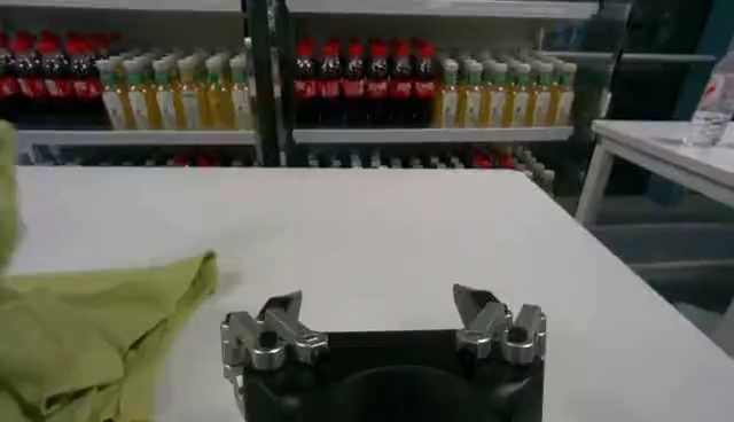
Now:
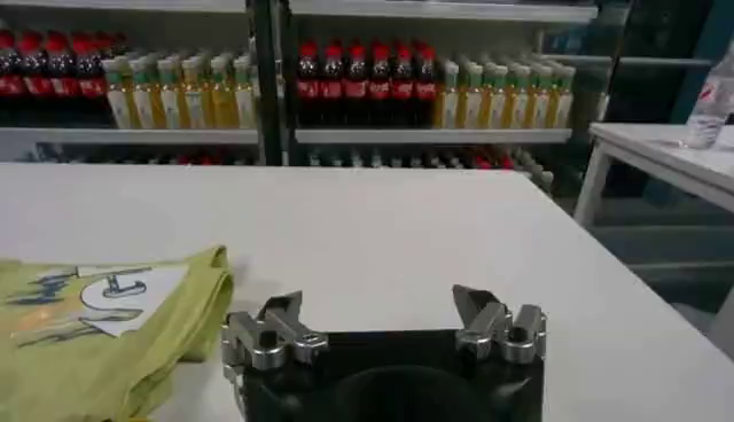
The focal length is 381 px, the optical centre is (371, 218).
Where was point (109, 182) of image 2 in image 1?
[100, 186]
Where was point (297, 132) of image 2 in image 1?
[295, 132]
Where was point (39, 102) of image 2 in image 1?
[33, 104]
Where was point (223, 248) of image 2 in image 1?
[211, 253]
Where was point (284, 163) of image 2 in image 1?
[282, 163]
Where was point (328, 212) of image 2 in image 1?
[323, 215]
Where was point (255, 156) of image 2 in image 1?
[252, 157]
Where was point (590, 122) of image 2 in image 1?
[591, 119]
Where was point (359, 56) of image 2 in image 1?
[357, 55]
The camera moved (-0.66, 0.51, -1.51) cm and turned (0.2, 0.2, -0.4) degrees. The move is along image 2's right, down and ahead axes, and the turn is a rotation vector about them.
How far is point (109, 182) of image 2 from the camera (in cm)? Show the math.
Same point in image 1: (100, 186)
Lens distortion: small
Corrected for the turn = (100, 186) rotated by (-0.2, -0.2, 0.4) degrees = (98, 185)
Parallax in x = 98 − 109 = -11 px
Pixels from centre = 98 − 371 = -273 px
Depth = (focal length × move right − pixels from centre × move ahead) ÷ parallax = (381 × (-0.66) − (-273) × (-1.51)) ÷ (-11) = (-251.46 − 412.23) ÷ (-11) = -663.69 ÷ (-11) = 60.3 cm
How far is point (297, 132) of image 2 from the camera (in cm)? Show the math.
Same point in image 1: (295, 132)
Lens distortion: small
Corrected for the turn = (295, 132) rotated by (-0.2, -0.2, 0.4) degrees = (294, 133)
Parallax in x = 294 − 297 = -3 px, too small to triangulate
Depth by eye ≈ 113.4 cm
